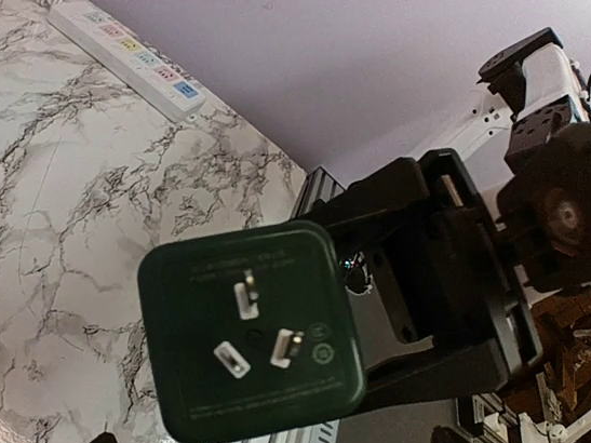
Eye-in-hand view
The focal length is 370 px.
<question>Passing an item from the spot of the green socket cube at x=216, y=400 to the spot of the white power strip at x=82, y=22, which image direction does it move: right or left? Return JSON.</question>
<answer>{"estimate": "left"}</answer>
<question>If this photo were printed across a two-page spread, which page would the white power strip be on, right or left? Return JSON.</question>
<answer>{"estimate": "left"}</answer>
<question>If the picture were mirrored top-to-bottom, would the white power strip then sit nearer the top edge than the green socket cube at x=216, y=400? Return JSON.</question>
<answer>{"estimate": "no"}</answer>
